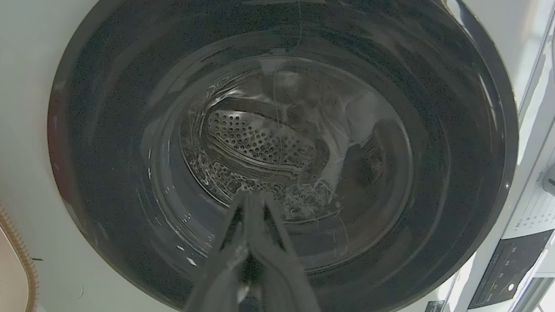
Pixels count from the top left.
(1) What's the depth of the point at [129, 245] in this frame?
1. 15.9 inches
2. 30.9 inches
Solution: 1.
(2) The point at [321, 37] or the point at [437, 194], which one's closer?
1. the point at [321, 37]
2. the point at [437, 194]
Solution: 1.
(3) i need the depth for the point at [460, 232]
1. 14.2 inches
2. 26.9 inches
Solution: 1.
(4) At what distance from the camera does the point at [545, 132] appear?
1. 22.9 inches
2. 35.3 inches
3. 14.9 inches
4. 9.6 inches
Solution: 3.
